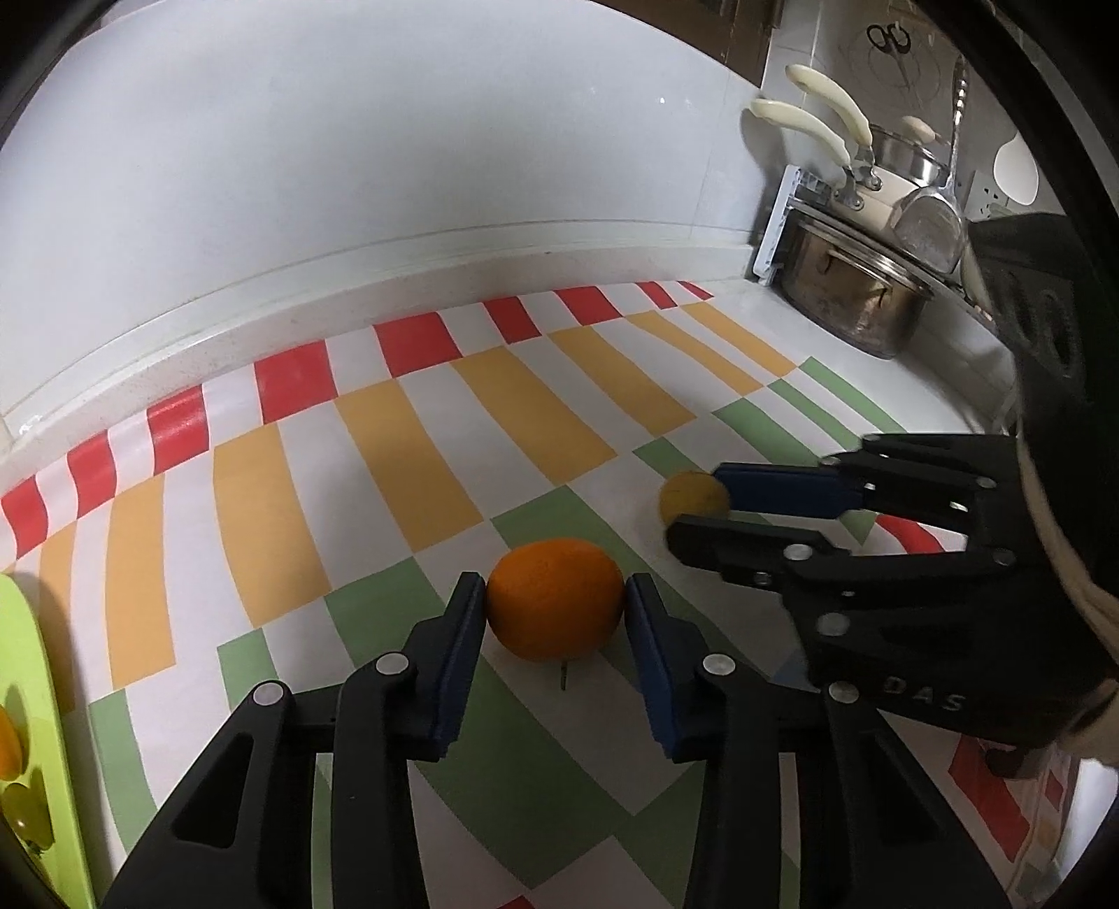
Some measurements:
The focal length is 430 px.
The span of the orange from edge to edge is 3.7 cm.
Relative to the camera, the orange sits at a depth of 10.5 cm.
